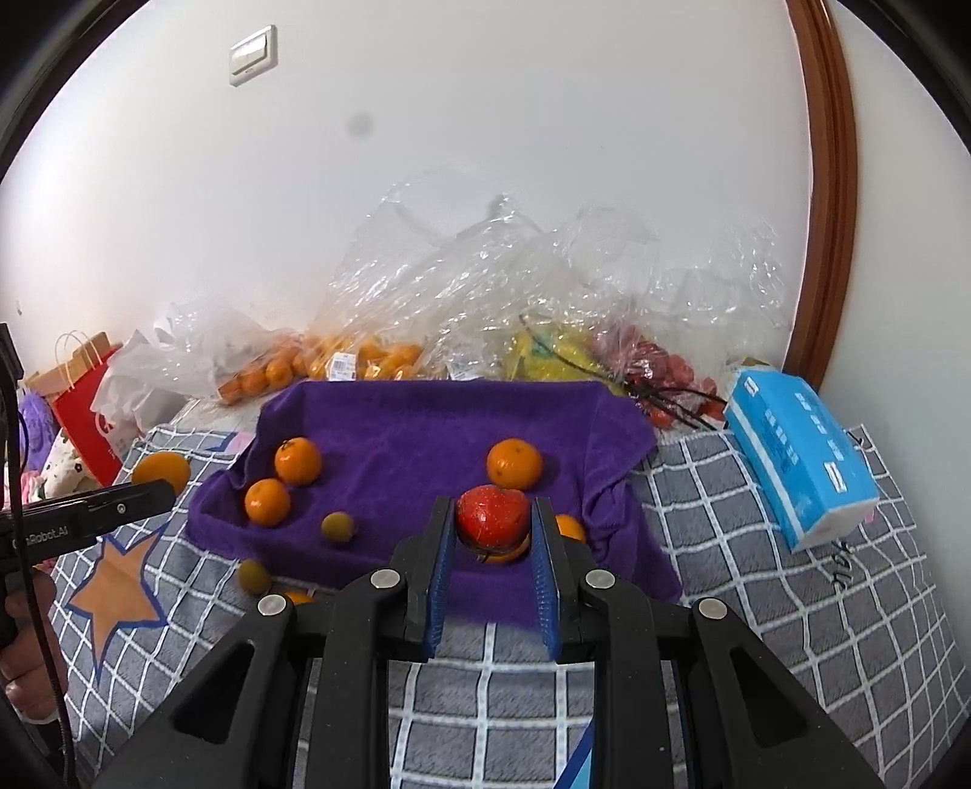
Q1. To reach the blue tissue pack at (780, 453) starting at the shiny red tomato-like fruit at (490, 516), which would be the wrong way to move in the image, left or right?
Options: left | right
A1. left

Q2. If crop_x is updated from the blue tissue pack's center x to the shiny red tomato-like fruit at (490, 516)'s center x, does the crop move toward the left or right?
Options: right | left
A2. left

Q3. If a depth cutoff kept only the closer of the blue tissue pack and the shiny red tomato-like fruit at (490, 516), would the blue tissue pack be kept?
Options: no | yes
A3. no

